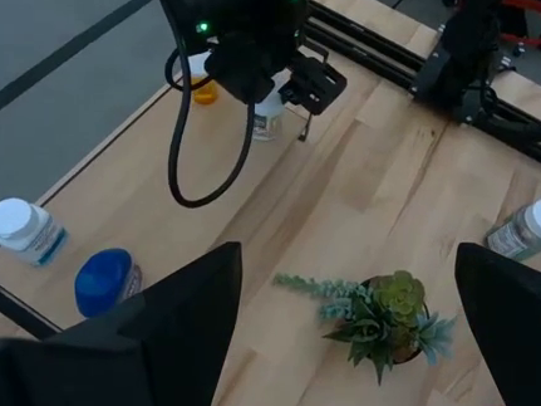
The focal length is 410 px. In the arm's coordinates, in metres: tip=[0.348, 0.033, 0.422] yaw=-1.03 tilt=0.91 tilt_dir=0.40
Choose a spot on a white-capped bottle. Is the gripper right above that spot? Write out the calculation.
White-capped bottle: pixel (29, 233)
Going straight down, the gripper lands at: (261, 401)
Gap right in the image ~ -0.249 m
Gap up in the image ~ 0.137 m
Image right, in the arm's axes = (cos(yaw), sin(yaw)) = (cos(-1.03), sin(-1.03)) = (0.515, -0.857)
Image up, in the arm's axes = (-sin(yaw), cos(yaw)) = (0.857, 0.515)
Move = gap right * image right + gap up * image up = -0.249 * (0.515, -0.857) + 0.137 * (0.857, 0.515) = (-0.011, 0.284) m
New position = tip + move = (0.348, 0.033) + (-0.011, 0.284) = (0.337, 0.317) m
Length of the move = sqrt((-0.011)**2 + 0.284**2) = 0.284 m
Lined up (within 0.02 m)? 0.284 >= 0.02, so no
